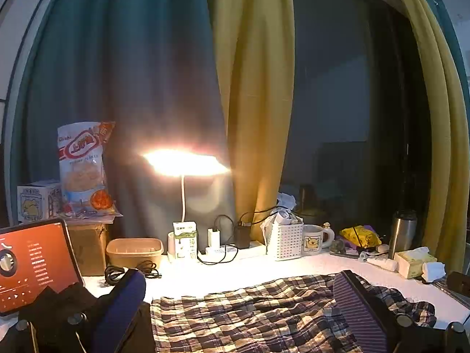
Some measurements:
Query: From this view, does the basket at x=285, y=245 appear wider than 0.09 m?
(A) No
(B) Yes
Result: B
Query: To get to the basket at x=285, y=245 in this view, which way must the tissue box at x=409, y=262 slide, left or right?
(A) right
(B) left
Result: B
